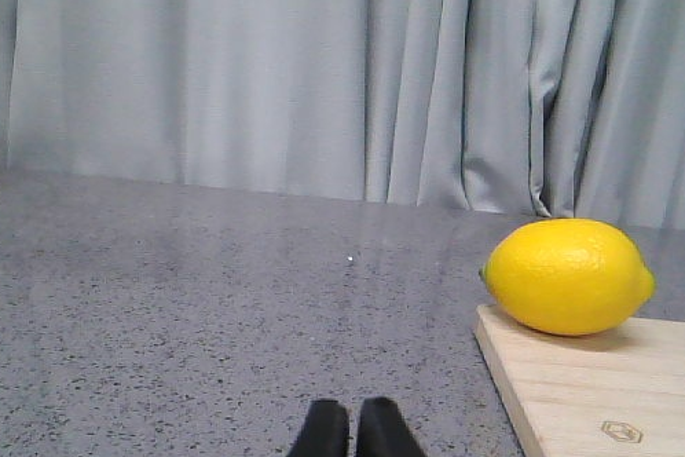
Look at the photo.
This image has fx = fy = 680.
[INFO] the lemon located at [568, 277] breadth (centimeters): 7.4
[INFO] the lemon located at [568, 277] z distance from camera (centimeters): 36.1
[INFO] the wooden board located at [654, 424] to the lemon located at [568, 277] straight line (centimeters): 8.6
